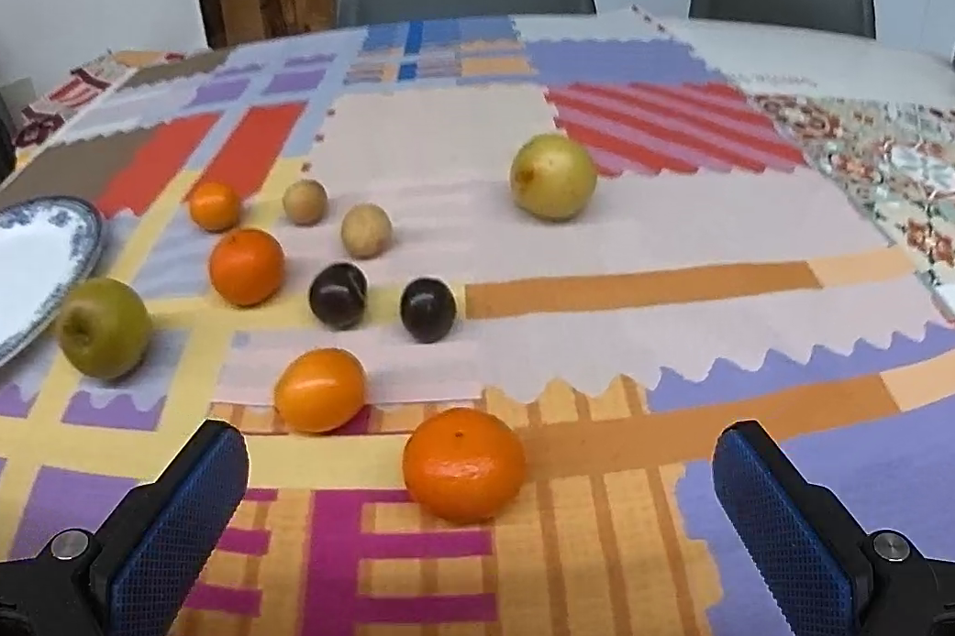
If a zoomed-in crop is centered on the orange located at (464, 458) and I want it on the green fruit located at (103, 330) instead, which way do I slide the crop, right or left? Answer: left
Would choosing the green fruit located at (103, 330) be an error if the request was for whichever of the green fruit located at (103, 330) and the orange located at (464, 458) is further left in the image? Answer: no
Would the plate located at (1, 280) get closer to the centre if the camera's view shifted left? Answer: yes
